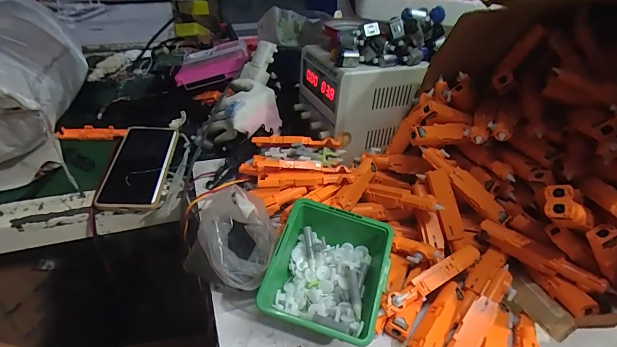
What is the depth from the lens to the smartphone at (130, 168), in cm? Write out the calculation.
Opposite edges: (148, 127), (123, 209)
True size across the line of sight ≈ 12.7 cm
Size in the image = √((148 − 123)² + (209 − 127)²) = 86 px
Focal length ≈ 360 px
Depth = focal length × true size / size in the image = 360 × 12.7 / 86 = 53.2 cm
